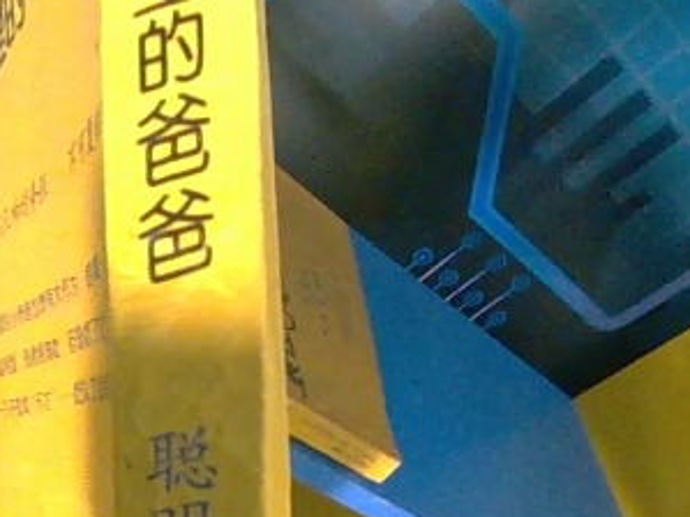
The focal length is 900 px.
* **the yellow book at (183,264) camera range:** 0.068 metres
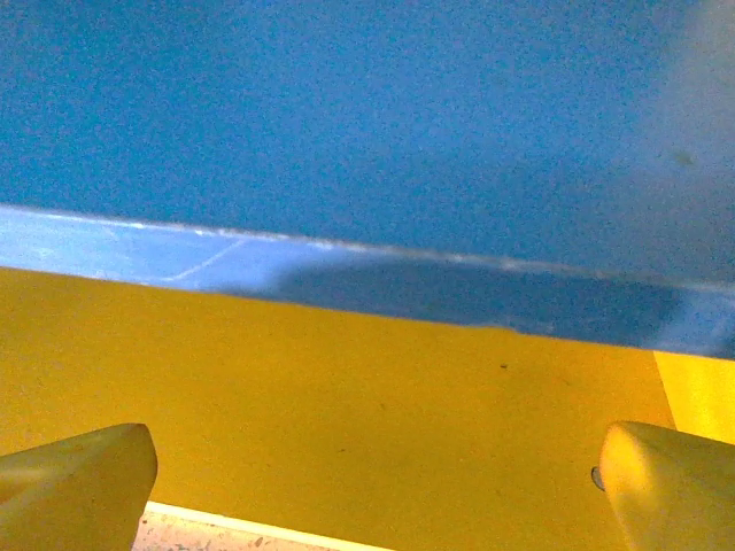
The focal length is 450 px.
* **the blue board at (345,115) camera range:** 0.072 metres
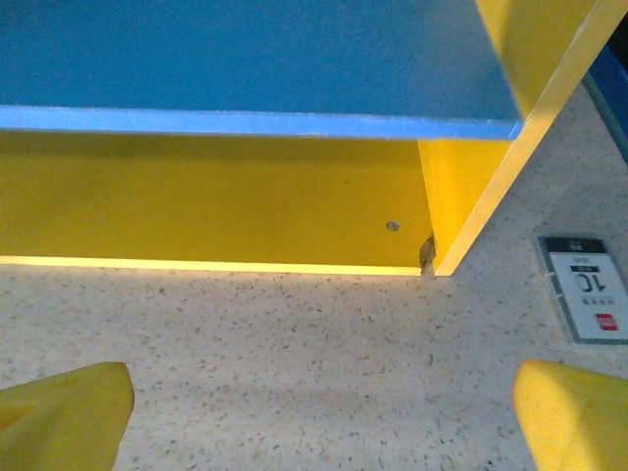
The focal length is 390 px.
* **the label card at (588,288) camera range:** 0.269 metres
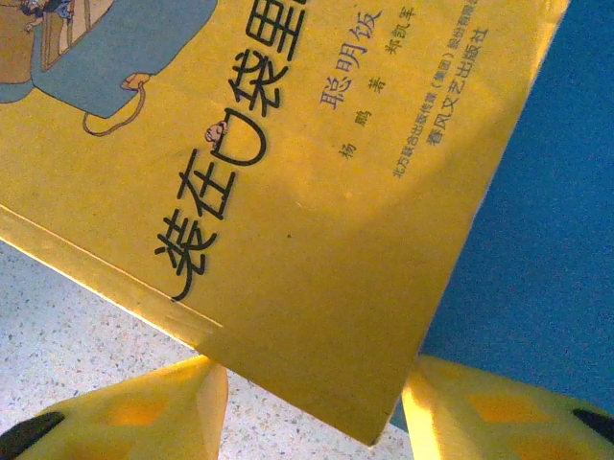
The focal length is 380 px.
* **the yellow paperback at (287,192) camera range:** 0.086 metres
